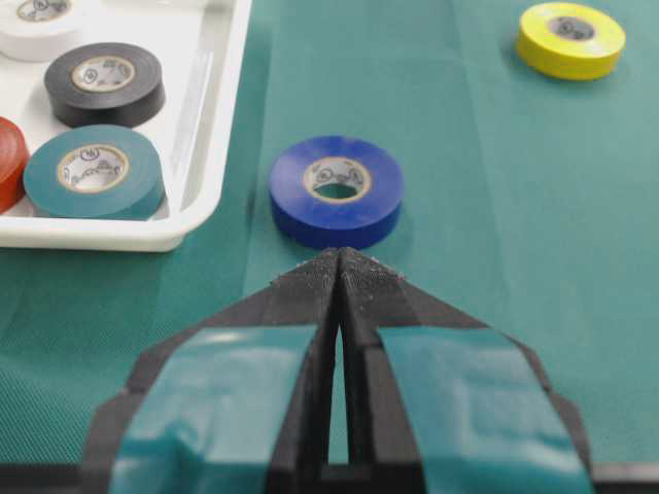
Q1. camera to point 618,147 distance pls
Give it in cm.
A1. 35.5

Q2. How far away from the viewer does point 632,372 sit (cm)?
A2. 26.0

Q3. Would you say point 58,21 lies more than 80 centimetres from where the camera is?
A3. No

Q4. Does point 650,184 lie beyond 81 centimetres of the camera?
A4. No

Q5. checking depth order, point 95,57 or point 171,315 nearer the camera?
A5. point 171,315

